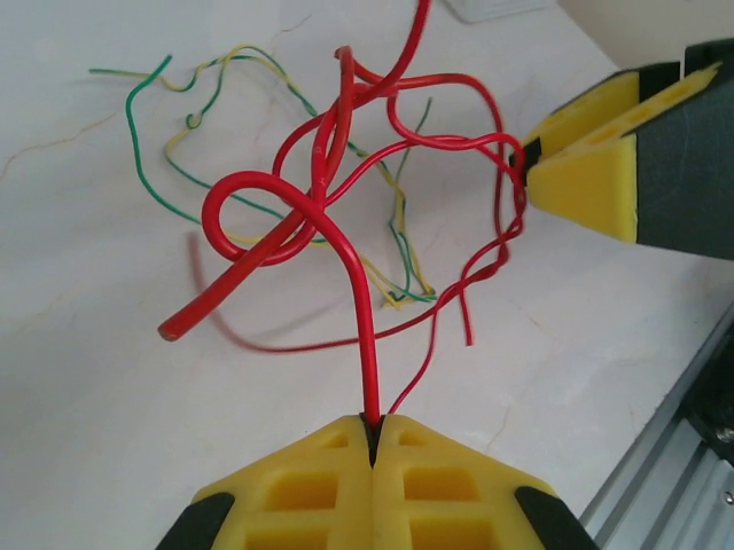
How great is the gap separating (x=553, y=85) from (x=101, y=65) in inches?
18.84

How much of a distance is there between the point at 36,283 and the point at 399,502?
0.912 ft

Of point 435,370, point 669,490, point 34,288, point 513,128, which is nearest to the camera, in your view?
point 34,288

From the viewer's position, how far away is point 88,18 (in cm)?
35.3

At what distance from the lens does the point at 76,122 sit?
0.31 metres

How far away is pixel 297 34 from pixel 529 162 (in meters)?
0.32

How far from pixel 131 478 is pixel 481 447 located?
21.3cm

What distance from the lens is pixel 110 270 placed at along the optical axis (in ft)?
0.90

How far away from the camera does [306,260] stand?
12.75 inches

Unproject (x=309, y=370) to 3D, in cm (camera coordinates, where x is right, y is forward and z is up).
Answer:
(-3.8, 28.9, -6.2)

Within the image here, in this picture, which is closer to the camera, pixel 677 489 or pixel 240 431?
pixel 240 431

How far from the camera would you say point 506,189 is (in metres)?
0.43

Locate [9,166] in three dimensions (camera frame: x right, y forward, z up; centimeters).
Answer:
(-22.6, 28.1, 6.8)

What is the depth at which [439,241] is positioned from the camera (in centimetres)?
37.3

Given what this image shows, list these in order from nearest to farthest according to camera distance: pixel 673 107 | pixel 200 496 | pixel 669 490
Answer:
1. pixel 200 496
2. pixel 673 107
3. pixel 669 490

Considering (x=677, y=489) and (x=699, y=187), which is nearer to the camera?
(x=699, y=187)

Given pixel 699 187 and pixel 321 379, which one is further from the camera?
pixel 321 379

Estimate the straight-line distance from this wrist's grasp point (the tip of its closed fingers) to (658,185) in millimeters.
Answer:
117

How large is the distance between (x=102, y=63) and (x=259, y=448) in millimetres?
306

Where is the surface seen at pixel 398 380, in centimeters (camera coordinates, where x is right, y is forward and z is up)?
(2.1, 30.7, -7.2)

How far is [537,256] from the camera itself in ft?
1.33

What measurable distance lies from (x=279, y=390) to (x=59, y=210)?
0.585 ft

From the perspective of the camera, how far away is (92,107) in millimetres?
319

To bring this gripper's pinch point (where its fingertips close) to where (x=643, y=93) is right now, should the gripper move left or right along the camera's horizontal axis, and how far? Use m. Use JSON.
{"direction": "right", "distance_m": 0.112}

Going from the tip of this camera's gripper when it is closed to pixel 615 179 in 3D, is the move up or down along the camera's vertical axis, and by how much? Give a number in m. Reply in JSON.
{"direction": "up", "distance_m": 0.065}

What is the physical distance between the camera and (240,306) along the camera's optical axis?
29.2 centimetres

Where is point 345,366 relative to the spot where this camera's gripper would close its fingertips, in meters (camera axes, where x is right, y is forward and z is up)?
(-0.016, 0.205, -0.026)
